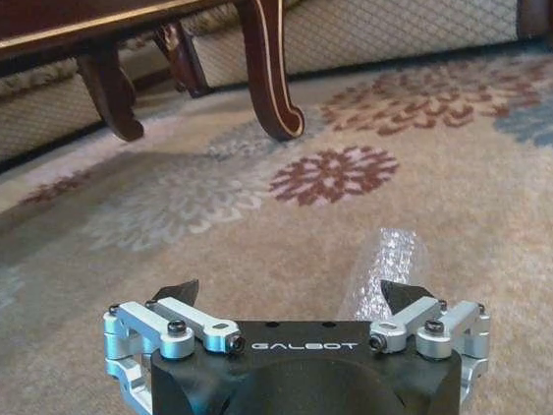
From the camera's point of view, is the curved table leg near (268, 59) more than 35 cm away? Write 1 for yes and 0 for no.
1
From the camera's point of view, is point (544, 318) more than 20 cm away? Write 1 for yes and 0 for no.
1
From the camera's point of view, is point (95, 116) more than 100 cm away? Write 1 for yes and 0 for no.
1
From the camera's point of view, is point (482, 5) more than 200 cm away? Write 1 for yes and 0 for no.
0
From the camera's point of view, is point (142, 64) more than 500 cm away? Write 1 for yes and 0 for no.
0
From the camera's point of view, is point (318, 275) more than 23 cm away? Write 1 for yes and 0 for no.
1
